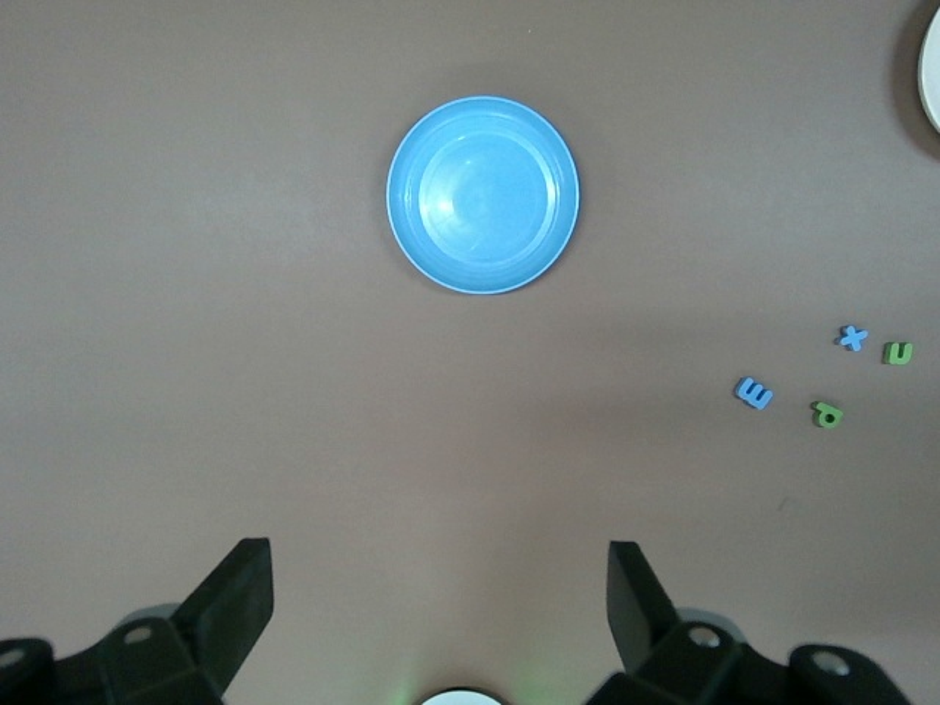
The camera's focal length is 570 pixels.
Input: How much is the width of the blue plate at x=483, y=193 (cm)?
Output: The blue plate at x=483, y=193: about 20.2 cm.
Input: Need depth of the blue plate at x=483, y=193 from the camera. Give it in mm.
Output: The blue plate at x=483, y=193 sits about 609 mm away.
